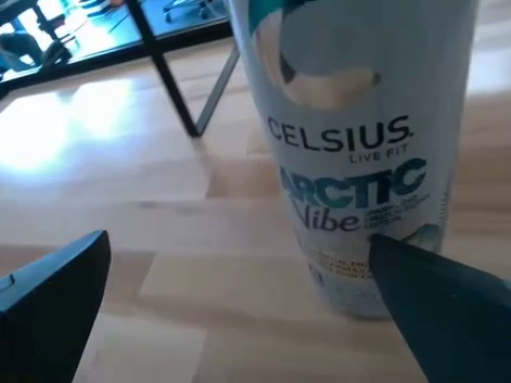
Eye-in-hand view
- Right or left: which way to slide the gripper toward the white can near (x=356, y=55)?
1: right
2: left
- 1
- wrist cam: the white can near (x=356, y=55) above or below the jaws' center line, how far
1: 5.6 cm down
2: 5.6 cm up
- 2
